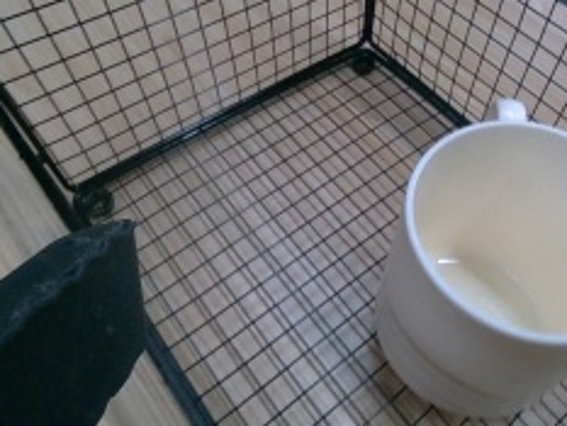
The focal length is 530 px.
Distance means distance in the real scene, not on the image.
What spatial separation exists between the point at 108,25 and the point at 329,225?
8.34 inches

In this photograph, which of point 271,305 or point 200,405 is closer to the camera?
point 200,405

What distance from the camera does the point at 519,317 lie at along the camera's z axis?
0.23 meters

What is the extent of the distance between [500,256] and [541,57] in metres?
0.17

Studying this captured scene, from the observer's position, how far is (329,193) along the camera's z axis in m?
0.28

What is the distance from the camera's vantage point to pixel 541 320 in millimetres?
219

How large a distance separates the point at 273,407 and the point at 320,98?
180 millimetres

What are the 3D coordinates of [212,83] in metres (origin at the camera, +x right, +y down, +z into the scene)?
(-0.042, -0.078, 0.328)

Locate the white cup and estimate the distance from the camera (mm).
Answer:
[517, 266], 227 mm

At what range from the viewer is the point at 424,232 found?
0.721 ft

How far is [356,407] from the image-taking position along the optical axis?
21.8cm

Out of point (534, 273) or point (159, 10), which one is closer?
point (534, 273)

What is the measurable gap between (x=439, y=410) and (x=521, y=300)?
62 millimetres

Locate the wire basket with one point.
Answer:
[203,59]

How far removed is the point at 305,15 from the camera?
361mm

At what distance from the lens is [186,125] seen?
0.31 meters

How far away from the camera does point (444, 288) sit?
0.471 feet

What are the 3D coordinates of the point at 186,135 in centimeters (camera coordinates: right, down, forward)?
(-5.3, -4.3, 30.1)

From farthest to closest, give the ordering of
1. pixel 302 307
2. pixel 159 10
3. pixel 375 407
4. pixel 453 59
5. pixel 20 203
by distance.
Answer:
pixel 159 10, pixel 453 59, pixel 20 203, pixel 302 307, pixel 375 407
